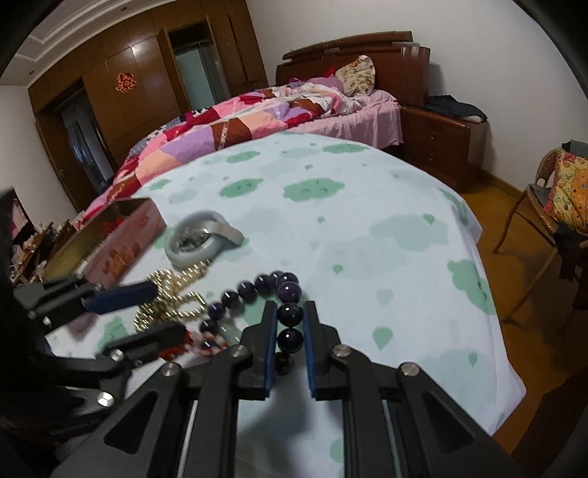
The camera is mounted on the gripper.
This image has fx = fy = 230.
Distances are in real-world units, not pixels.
The distance separating point (313, 351) and point (146, 88) is roughly 3601mm.
The depth of point (146, 88) is 2042mm.
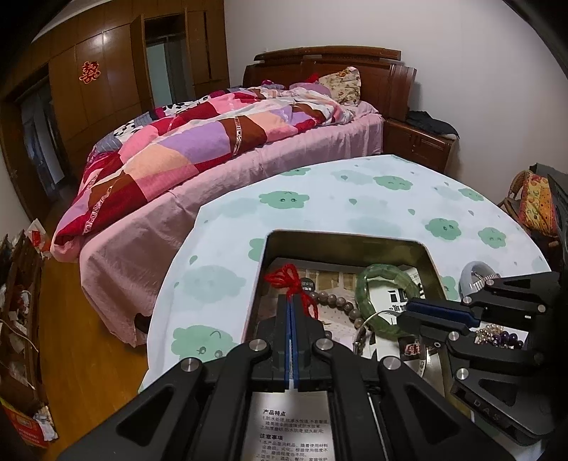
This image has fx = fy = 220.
The distance separating point (271, 361) and point (201, 158) is roughly 769mm.
The depth of point (451, 229) is 249mm.
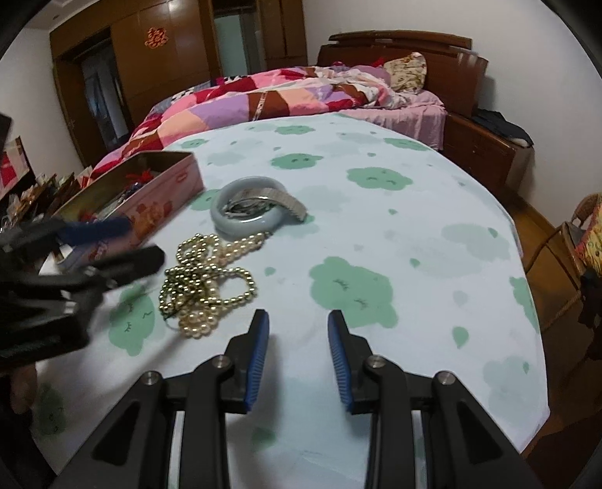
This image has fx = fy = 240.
The distance separating point (282, 200) and point (325, 131) is roughly 221mm.
The depth of point (282, 200) is 199mm.
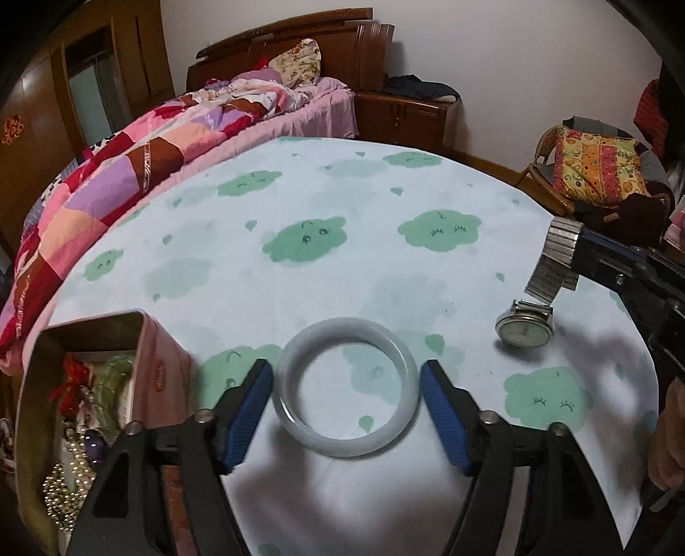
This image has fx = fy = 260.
The distance separating point (451, 406) and point (311, 69) is roughly 1684mm.
The depth of point (380, 229) is 199mm.
